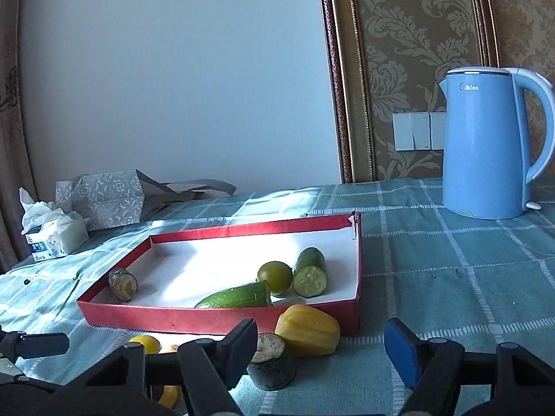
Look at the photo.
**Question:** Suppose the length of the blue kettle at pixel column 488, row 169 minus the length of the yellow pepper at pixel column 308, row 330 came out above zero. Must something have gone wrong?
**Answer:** No

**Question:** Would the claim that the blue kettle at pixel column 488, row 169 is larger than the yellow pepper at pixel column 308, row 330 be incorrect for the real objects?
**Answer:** No

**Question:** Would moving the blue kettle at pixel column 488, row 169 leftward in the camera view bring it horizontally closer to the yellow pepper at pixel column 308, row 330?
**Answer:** Yes

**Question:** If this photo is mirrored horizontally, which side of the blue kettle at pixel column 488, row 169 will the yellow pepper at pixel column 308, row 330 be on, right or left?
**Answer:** Right

